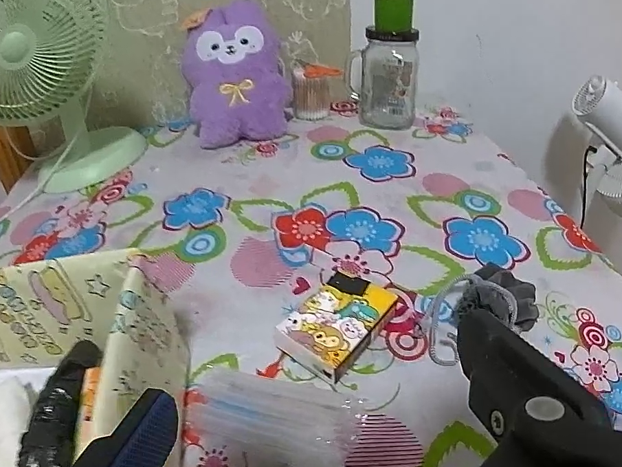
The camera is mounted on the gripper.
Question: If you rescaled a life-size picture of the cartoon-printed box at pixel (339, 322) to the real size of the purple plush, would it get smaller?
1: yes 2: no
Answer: 2: no

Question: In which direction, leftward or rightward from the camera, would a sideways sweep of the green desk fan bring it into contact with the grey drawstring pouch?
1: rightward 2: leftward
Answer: 1: rightward

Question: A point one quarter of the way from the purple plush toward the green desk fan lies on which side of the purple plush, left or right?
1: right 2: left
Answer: 2: left

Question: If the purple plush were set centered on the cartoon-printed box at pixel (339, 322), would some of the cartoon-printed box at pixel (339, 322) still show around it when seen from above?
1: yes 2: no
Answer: 2: no

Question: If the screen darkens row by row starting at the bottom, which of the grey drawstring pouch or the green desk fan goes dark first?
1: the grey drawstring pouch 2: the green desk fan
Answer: 1: the grey drawstring pouch

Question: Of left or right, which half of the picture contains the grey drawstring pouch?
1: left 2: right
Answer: 2: right

